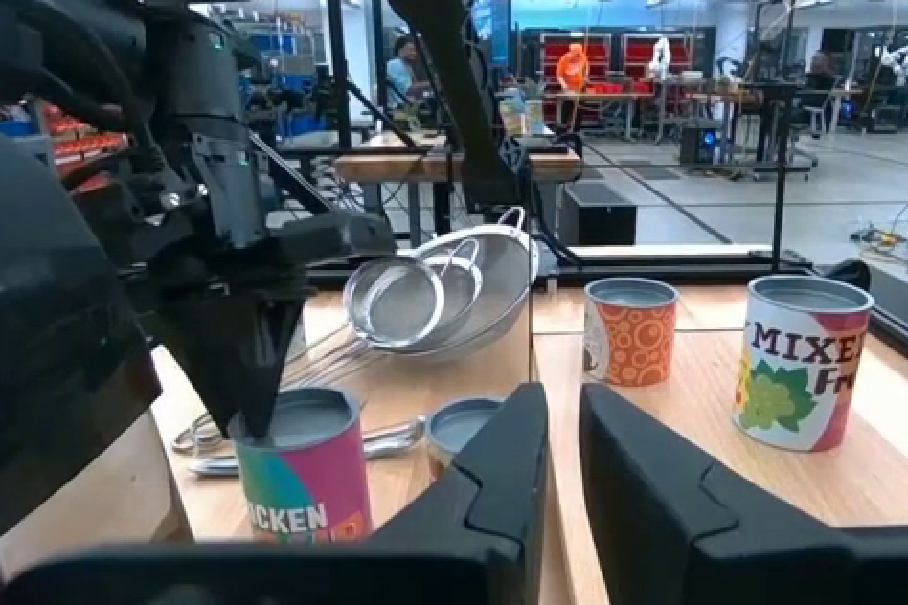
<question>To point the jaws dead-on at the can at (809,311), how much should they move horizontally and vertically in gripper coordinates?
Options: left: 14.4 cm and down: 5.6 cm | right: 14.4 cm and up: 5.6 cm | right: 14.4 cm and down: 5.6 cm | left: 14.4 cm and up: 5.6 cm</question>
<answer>right: 14.4 cm and down: 5.6 cm</answer>
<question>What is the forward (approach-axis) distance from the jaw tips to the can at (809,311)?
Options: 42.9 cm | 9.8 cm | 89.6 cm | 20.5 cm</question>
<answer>20.5 cm</answer>
